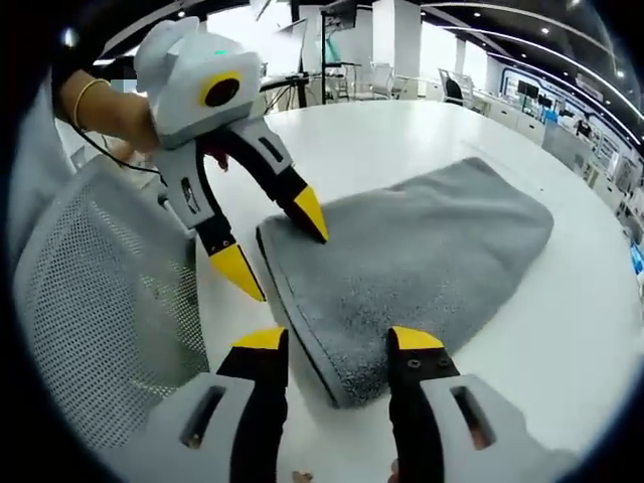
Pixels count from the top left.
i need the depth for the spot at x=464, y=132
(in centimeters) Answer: Roughly 46.9 centimeters.
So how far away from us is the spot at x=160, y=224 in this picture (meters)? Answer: Roughly 0.183 meters.
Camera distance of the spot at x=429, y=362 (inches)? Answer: Roughly 2.7 inches.
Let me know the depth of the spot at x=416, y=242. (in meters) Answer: Roughly 0.182 meters.
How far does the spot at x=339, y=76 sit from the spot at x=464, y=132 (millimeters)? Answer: Roughly 2028 millimeters.
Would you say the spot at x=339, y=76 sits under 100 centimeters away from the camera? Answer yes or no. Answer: No.
